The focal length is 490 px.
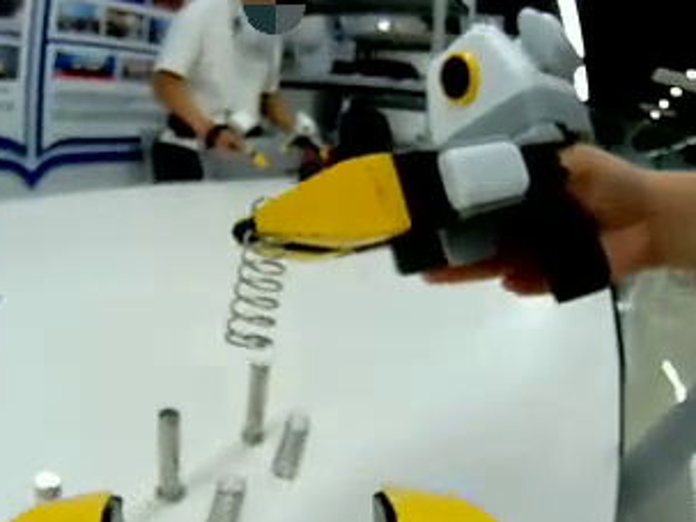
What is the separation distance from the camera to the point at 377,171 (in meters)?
0.157

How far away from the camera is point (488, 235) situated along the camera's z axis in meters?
0.183

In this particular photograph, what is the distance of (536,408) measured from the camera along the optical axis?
39.8 cm

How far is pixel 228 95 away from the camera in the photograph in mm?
1560

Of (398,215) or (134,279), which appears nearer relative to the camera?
(398,215)

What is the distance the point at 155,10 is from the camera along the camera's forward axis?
2324mm

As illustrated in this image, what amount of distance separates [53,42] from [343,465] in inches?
94.21

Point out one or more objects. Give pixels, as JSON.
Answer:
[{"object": "hanging spring", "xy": [251, 293]}]

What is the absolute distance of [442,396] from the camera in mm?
401

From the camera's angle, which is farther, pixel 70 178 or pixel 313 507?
pixel 70 178

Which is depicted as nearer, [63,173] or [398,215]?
[398,215]

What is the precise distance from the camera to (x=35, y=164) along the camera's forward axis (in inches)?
77.22

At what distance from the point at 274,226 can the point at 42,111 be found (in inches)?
93.33

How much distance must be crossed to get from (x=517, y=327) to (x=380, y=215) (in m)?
0.488

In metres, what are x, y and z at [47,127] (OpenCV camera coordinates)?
(-1.426, -0.668, 1.967)

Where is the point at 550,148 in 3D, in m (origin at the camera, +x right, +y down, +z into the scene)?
(0.086, -0.046, 0.189)

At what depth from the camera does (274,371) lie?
40.0cm

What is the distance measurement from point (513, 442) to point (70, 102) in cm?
244.0
